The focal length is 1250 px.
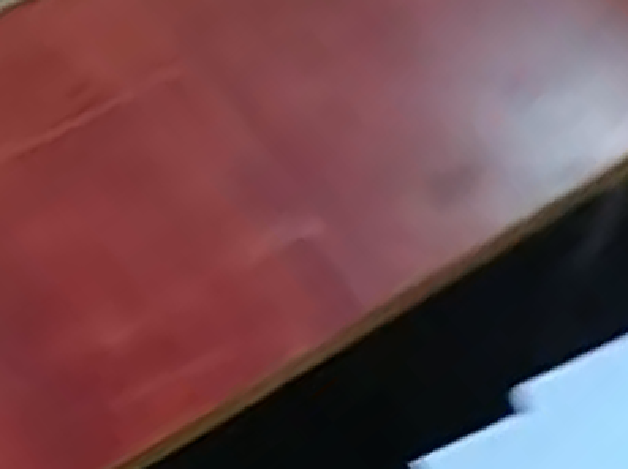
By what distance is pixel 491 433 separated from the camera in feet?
1.437

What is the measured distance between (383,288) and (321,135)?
0.074m

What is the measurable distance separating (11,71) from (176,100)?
2.51 inches

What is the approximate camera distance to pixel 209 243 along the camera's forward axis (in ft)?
1.434

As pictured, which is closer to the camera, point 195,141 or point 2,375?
point 2,375

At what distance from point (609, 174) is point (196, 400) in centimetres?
16.8

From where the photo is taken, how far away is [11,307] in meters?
0.422

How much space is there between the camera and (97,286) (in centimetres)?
42.6

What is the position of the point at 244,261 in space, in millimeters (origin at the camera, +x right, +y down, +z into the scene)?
(-24, 9, 432)

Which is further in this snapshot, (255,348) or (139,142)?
(139,142)

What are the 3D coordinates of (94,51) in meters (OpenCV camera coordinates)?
(-0.085, -0.071, 0.488)

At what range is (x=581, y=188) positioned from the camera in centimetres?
44.9

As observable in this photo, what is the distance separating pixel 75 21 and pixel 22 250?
0.111m

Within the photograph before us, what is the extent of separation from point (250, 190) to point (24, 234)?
0.261ft

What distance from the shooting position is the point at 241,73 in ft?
1.580

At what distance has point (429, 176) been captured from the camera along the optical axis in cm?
44.7

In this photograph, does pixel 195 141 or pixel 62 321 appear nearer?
pixel 62 321

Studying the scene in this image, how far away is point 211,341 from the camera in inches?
16.34

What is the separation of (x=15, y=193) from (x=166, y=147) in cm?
5.6

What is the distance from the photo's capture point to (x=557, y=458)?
0.440m

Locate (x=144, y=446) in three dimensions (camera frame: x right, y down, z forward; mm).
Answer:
(-52, 65, 399)
